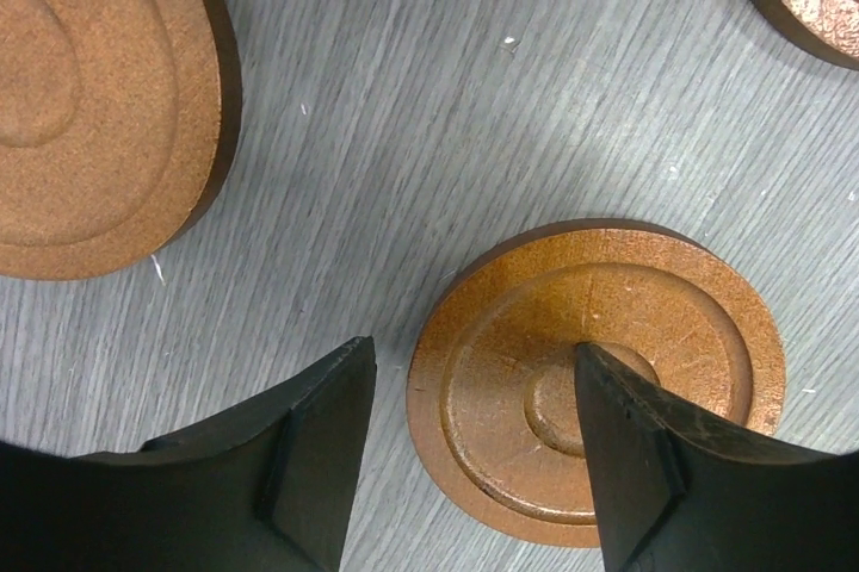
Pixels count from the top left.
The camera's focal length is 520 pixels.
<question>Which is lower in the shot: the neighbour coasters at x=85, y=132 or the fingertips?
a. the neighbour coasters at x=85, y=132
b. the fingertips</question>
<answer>b</answer>
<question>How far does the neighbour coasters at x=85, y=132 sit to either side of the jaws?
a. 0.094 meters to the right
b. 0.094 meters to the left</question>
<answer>b</answer>
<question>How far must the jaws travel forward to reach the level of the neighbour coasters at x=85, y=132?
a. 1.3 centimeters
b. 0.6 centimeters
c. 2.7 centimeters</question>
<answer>c</answer>
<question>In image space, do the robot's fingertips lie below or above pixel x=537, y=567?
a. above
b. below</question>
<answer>a</answer>
